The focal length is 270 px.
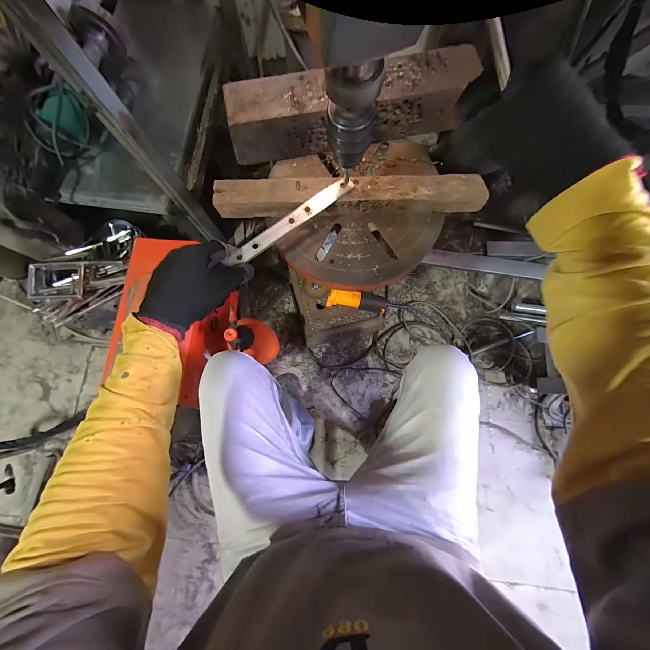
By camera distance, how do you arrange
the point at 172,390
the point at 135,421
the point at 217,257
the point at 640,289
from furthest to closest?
the point at 217,257
the point at 172,390
the point at 135,421
the point at 640,289

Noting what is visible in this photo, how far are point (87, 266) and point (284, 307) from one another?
2.045 ft

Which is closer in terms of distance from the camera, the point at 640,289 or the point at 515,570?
the point at 640,289

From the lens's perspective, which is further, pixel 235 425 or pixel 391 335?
pixel 391 335

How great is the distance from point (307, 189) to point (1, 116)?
3.218ft

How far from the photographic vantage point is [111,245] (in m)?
0.932

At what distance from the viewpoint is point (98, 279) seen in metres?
0.876

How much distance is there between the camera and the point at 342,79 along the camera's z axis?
0.887 ft

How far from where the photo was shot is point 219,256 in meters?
0.386

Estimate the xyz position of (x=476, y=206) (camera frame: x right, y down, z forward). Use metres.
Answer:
(0.247, -0.192, 0.445)

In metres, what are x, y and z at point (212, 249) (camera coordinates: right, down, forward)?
(-0.156, -0.104, 0.378)

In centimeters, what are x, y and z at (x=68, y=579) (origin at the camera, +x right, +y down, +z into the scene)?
(-20.4, 20.2, 21.7)

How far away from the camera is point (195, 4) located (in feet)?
3.372

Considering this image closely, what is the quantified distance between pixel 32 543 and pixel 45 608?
57 millimetres

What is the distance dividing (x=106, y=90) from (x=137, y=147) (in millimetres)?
91

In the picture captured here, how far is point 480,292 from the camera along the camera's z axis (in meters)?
1.073

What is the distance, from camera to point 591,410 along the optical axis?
0.753ft

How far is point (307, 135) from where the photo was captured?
461mm

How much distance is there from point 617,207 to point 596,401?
0.507ft

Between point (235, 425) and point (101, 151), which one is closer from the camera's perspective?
point (235, 425)

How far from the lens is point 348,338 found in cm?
103.4

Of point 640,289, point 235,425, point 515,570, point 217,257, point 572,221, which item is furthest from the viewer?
point 515,570

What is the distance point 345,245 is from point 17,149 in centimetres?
101.0
